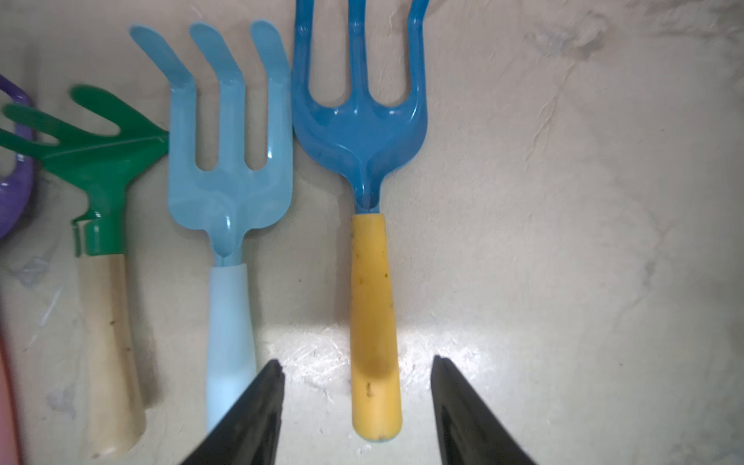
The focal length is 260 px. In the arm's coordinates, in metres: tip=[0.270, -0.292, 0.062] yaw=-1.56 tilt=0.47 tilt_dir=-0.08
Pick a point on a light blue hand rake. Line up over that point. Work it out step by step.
Light blue hand rake: at (228, 200)
Where the gripper would land: (360, 350)
Gap right in the image ≈ -0.066 m
Gap up in the image ≈ 0.064 m
Image right, in the arm's axes = (cos(yaw), sin(yaw)) = (cos(-1.56), sin(-1.56)) = (0.011, -1.000)
Image up, in the arm's axes = (-sin(yaw), cos(yaw)) = (1.000, 0.011)
Move = gap right × image right + gap up × image up = -0.066 × (0.011, -1.000) + 0.064 × (1.000, 0.011) = (0.063, 0.067) m
Target = tip + move = (0.270, -0.292) + (0.063, 0.067) = (0.333, -0.225) m
Length of the move = √(0.063² + 0.067²) = 0.092 m
Already lined up (within 0.02 m)? 0.092 ≥ 0.02, so no
